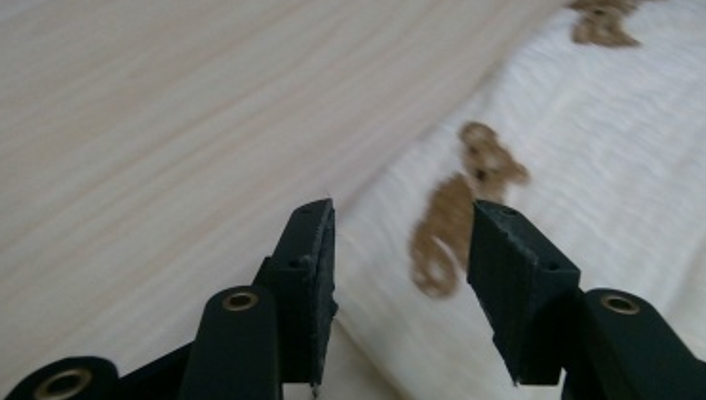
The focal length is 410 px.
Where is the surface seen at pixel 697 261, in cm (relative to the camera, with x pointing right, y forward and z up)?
(13.7, 15.8, -2.5)

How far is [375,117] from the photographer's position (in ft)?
0.657

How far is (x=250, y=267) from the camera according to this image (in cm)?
16.3

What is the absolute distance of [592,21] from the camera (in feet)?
0.761

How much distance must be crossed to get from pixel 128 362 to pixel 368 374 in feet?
0.278

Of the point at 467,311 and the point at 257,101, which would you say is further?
the point at 257,101

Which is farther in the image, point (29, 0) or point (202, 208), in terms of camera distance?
point (29, 0)

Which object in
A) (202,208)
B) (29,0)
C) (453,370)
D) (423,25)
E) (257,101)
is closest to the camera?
(453,370)

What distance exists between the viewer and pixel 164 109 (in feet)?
0.681

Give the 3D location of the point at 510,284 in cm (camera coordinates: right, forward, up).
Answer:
(3.1, 7.9, -1.7)

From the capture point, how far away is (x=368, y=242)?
16.6 centimetres

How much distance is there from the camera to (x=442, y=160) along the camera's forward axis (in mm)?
185

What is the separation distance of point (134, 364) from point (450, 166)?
0.478 ft

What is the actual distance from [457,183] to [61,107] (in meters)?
0.197

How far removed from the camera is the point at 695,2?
240 mm

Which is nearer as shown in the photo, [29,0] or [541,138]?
[541,138]

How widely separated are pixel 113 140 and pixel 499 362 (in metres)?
0.194

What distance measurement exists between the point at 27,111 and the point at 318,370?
0.709 ft

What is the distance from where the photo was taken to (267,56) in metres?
0.225

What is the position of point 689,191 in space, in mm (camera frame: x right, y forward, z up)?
(147, 174, 4)

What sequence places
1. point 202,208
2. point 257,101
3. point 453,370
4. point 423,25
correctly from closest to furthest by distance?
point 453,370, point 202,208, point 257,101, point 423,25

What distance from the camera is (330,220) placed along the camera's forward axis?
106 millimetres

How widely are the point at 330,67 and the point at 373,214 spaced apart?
9.1cm
